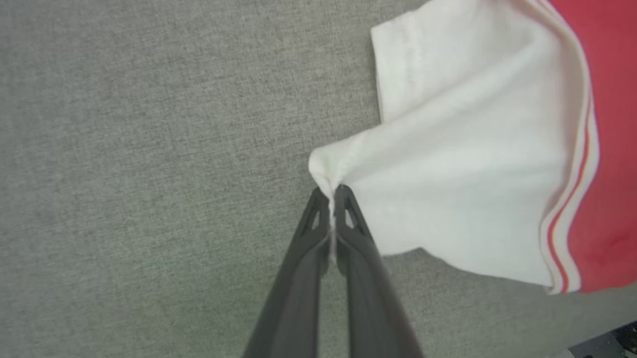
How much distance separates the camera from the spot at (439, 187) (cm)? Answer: about 11.7 centimetres
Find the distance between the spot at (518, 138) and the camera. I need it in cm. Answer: about 11.9 centimetres
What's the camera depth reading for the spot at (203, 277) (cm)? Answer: about 12.0 centimetres
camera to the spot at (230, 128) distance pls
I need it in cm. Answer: about 11.6 centimetres
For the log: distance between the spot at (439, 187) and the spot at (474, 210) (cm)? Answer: about 2.3 centimetres
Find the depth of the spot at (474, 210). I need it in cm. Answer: about 12.2 centimetres
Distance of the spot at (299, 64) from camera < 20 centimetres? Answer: yes
